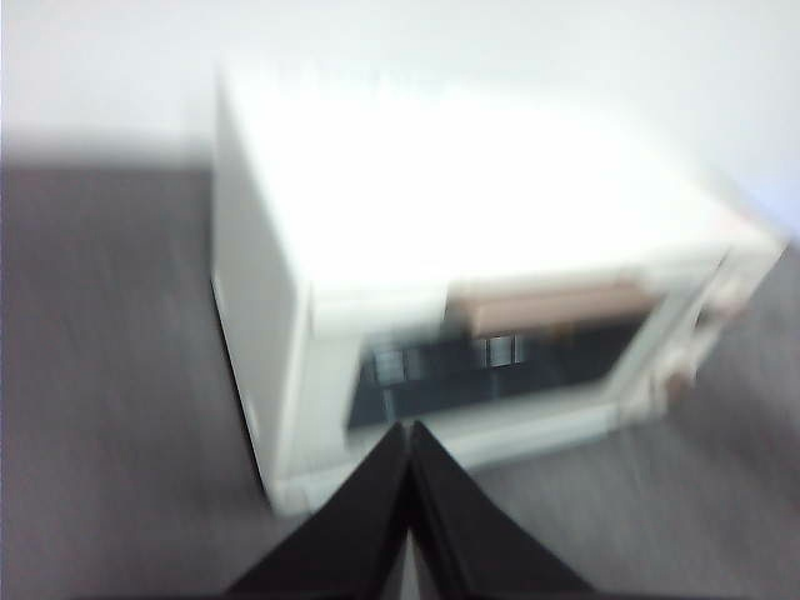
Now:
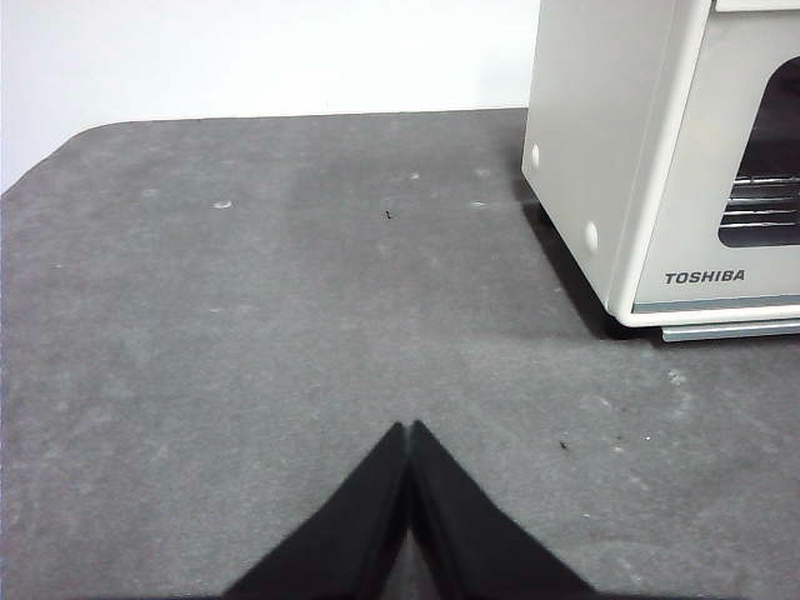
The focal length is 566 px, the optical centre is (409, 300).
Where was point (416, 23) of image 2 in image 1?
[111, 78]
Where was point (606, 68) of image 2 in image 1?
[254, 289]
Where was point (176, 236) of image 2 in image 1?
out of view
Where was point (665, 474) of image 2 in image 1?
out of view
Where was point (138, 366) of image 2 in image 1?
out of view
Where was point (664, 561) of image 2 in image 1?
out of view
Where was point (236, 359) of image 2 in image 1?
out of view
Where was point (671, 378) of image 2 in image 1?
hidden
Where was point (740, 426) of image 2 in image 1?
hidden
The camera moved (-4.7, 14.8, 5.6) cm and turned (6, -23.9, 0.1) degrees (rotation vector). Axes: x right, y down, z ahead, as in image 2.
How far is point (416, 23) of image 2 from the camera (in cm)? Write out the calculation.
In image 1: (111, 78)
Lens distortion: small
Corrected for the turn = (111, 78) rotated by (-6, 23.9, -0.1) degrees = (375, 165)
Shift in y = 165 - 23 = 142 px
Pixels from centre = 165 - 300 = -135 px
Depth = (focal length × move down - pixels from centre × move ahead) / shift = (566 × 14.8 - (-135) × 5.6) / 142 = (8376.8 - (-756)) / 142 = 9132.8 / 142 = 64.3 cm
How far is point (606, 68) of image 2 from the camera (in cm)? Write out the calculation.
In image 1: (254, 289)
Lens distortion: small
Corrected for the turn = (254, 289) rotated by (-6, 23.9, -0.1) degrees = (495, 349)
Shift in y = 349 - 68 = 281 px
Pixels from centre = 349 - 300 = 49 px
Depth = (focal length × move down - pixels from centre × move ahead) / shift = (566 × 14.8 - 49 × 5.6) / 281 = (8376.8 - 274.4) / 281 = 8102.4 / 281 = 28.8 cm
